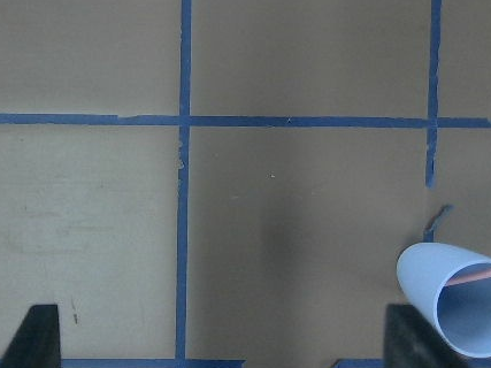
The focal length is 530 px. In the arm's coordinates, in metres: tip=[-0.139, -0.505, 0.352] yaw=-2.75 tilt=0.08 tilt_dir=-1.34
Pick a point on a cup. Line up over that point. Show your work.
Cup: at (468, 296)
Spot straight below the gripper: (185, 173)
Gap right in the picture ≈ 0.255 m
Gap up in the picture ≈ -0.112 m
Picture right, in the arm's axes = (cos(yaw), sin(yaw)) = (cos(-2.75), sin(-2.75)) = (-0.924, -0.382)
Picture up, in the arm's axes = (-sin(yaw), cos(yaw)) = (0.382, -0.924)
Move = gap right · picture right + gap up · picture up = 0.255 · (-0.924, -0.382) + (-0.112) · (0.382, -0.924) = (-0.278, 0.006) m
Goal = tip + move = (-0.139, -0.505) + (-0.278, 0.006) = (-0.417, -0.499) m
Length of the move = √((-0.278)² + 0.006²) = 0.278 m
Lined up before moving (within 0.02 m)? 0.278 ≥ 0.02, so no
